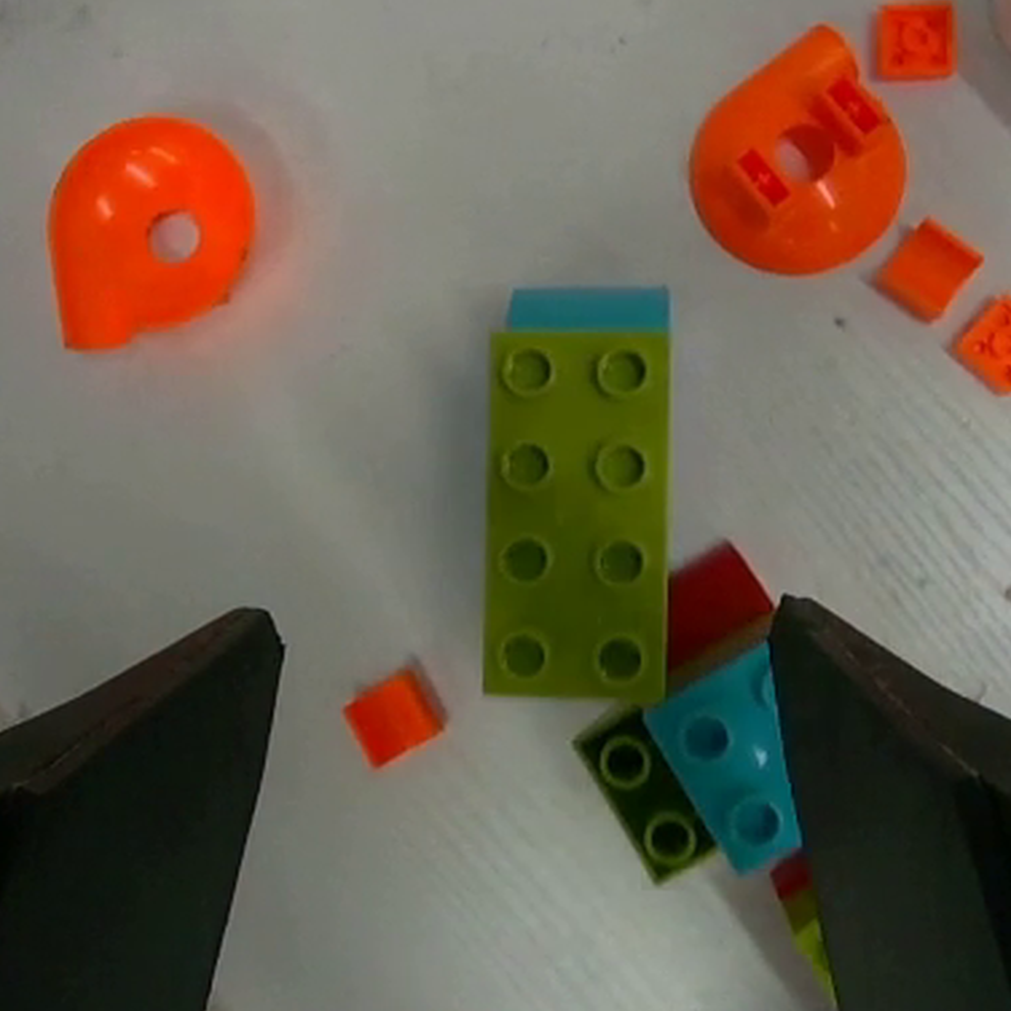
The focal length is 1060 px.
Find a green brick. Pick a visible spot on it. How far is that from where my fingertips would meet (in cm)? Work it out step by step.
Where the fingertips would meet: pixel (522, 627), depth ≈ 14.9 cm
Green brick: pixel (575, 529), depth ≈ 17.9 cm
Ahead = object depth − fingertip depth = 17.9 − 14.9 = 3.0 cm
Right of the fingertips ≈ 0.8 cm
Down from the fingertips ≈ -1.3 cm
Straight-line distance = √(ahead² + right² + down²) = √(3.0² + 0.8² + (-1.3)²) = 3.4 cm
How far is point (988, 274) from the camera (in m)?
0.232
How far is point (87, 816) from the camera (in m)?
0.090
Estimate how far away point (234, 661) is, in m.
0.129
